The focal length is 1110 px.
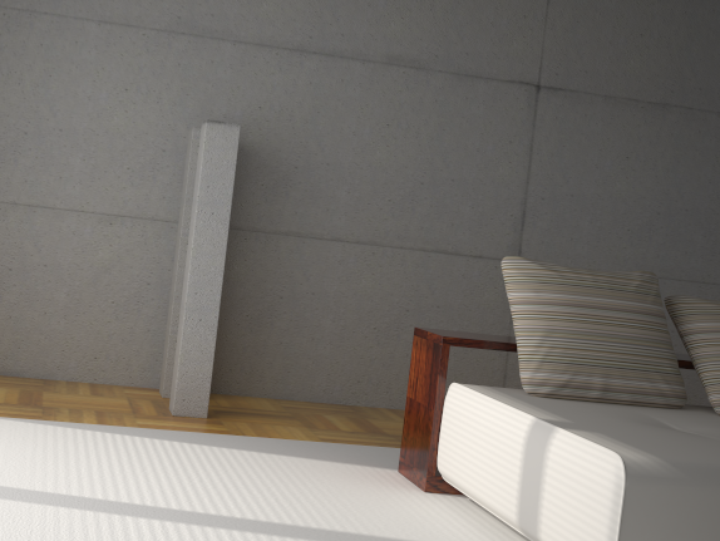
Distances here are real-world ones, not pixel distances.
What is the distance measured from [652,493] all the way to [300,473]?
1.97 metres

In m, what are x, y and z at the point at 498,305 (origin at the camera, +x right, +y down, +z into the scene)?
(0.95, 0.24, 7.77)

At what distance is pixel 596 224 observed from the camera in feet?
26.0

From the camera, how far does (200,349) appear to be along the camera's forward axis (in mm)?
6263

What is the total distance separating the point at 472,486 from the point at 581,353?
0.78 meters

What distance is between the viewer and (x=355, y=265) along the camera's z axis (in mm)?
7477

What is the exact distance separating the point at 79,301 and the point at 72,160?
908 mm

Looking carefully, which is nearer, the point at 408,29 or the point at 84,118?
the point at 84,118

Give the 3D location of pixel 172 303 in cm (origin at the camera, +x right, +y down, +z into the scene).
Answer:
(-116, 20, 682)

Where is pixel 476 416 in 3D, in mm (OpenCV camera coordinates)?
(481, 607, 4730)

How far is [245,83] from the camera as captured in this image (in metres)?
7.20

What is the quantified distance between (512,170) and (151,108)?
8.25 ft

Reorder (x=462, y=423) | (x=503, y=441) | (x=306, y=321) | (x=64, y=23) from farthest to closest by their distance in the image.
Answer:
(x=306, y=321), (x=64, y=23), (x=462, y=423), (x=503, y=441)

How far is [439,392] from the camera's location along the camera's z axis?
5.13 meters

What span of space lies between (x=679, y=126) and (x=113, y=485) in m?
5.20

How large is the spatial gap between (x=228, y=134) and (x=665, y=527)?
11.4ft

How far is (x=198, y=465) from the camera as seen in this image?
200 inches

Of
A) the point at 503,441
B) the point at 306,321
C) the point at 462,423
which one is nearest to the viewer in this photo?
the point at 503,441

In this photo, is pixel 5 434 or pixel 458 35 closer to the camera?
pixel 5 434

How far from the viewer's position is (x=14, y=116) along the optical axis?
6.81 m

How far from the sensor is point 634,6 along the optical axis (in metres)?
7.92

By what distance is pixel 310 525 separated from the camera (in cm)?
428

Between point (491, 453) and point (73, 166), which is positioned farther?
point (73, 166)
